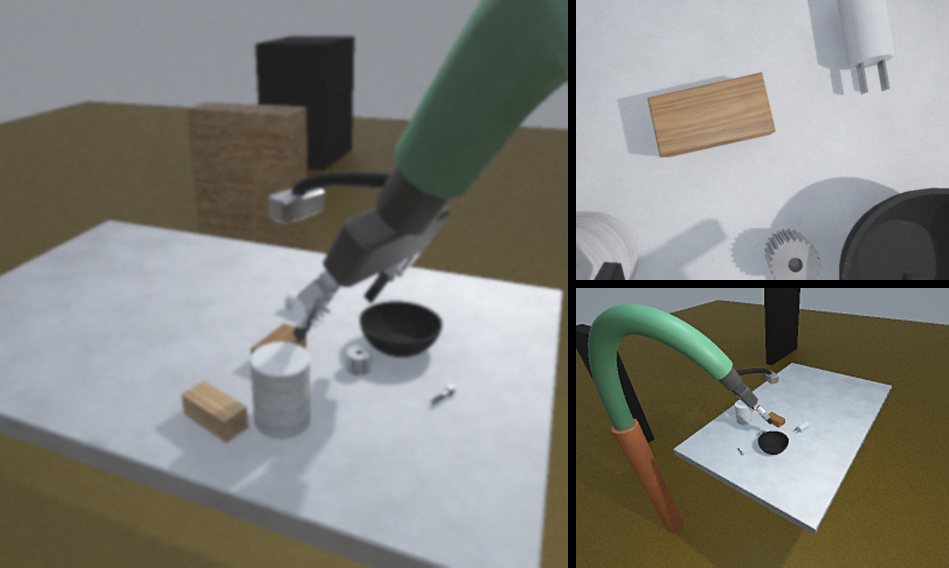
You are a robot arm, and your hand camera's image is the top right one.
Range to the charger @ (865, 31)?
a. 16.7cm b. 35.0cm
a
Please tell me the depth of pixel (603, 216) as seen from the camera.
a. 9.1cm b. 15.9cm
b
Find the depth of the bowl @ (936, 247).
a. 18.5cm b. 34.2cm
a
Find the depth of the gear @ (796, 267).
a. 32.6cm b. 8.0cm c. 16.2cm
c
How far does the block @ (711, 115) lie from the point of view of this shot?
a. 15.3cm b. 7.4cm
a
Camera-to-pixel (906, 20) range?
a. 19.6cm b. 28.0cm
a
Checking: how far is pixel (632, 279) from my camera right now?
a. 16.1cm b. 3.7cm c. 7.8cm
a
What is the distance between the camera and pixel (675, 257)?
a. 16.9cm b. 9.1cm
a
